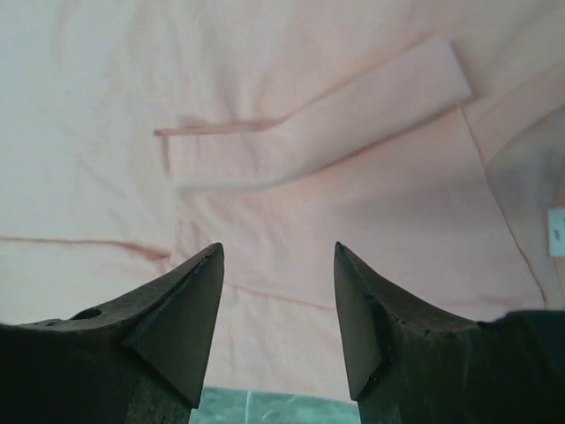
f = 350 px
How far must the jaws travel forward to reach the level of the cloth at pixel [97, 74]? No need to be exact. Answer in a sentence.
For the fingertips to be even with the cloth at pixel [97, 74], the arm must advance 15 cm.
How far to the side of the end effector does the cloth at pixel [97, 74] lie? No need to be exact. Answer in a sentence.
I need to move sideways to line up with the cloth at pixel [97, 74], and the move is 13 cm left.
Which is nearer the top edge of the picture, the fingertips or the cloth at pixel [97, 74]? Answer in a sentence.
The cloth at pixel [97, 74] is closer to the top edge than the fingertips.
